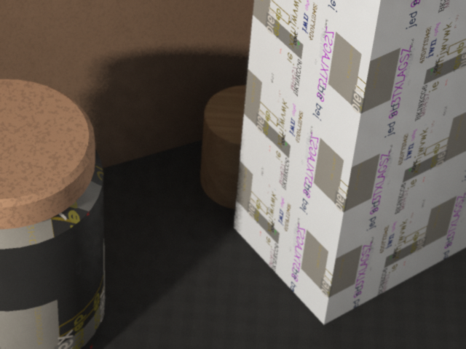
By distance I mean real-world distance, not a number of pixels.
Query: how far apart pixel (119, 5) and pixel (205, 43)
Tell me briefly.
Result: The estimated distance from pixel (205, 43) to pixel (119, 5) is 5.3 centimeters.
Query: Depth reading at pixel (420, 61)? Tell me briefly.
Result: The z-distance from the camera to pixel (420, 61) is 47.0 centimeters.
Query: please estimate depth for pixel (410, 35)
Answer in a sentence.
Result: The estimated depth of pixel (410, 35) from the camera is 45.5 centimeters.
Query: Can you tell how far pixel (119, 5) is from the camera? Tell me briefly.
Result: Looking through the camera, pixel (119, 5) is about 54.8 centimeters away.
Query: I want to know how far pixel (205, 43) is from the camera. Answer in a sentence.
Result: The estimated depth of pixel (205, 43) from the camera is 58.6 centimeters.
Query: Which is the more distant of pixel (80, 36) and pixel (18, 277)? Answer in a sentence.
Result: Between pixel (80, 36) and pixel (18, 277), the greater distance from the camera belongs to pixel (80, 36).
